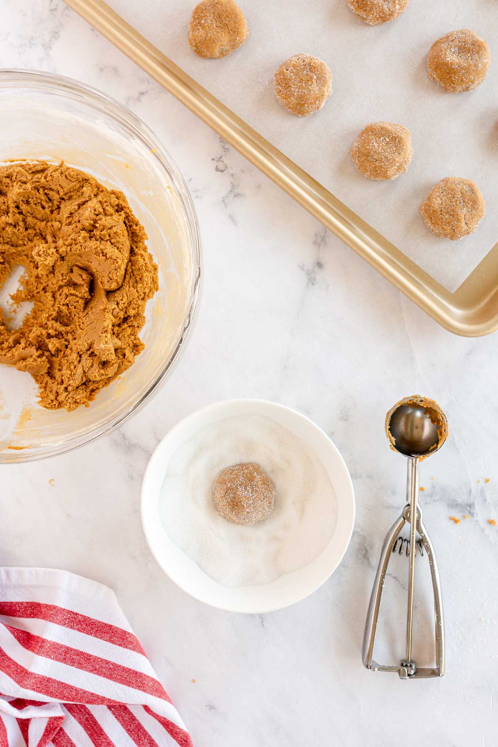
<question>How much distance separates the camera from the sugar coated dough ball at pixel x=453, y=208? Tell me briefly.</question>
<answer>Measured from the camera, the sugar coated dough ball at pixel x=453, y=208 is 50.5 cm away.</answer>
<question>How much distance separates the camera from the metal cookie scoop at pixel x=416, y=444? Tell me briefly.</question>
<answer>Measured from the camera, the metal cookie scoop at pixel x=416, y=444 is 51.7 cm away.</answer>
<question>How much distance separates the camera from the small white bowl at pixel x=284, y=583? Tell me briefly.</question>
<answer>Measured from the camera, the small white bowl at pixel x=284, y=583 is 51.7 cm away.</answer>
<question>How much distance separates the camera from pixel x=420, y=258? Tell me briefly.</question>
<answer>Measured from the camera, pixel x=420, y=258 is 52.2 cm away.</answer>
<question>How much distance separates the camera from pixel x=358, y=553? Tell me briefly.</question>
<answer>Measured from the camera, pixel x=358, y=553 is 53.4 cm away.</answer>
